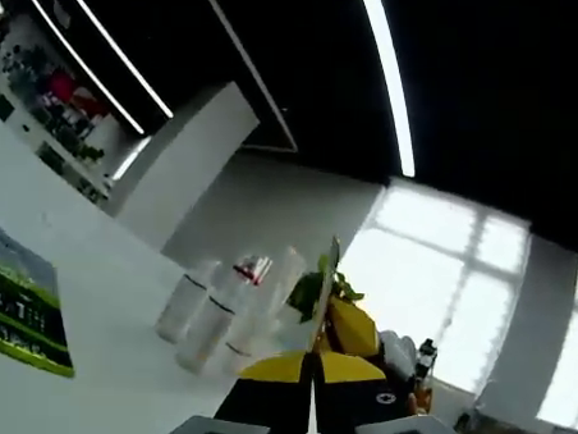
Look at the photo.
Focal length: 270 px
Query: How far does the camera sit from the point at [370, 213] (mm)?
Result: Approx. 2704 mm
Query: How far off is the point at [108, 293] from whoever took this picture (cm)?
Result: Approx. 27.4 cm
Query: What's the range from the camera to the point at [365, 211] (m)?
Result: Approx. 2.731 m
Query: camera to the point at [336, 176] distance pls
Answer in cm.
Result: Approx. 314.1 cm
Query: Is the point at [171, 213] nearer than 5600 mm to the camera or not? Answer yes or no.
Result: Yes
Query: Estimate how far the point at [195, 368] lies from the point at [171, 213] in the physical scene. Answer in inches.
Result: Approx. 104.5 in
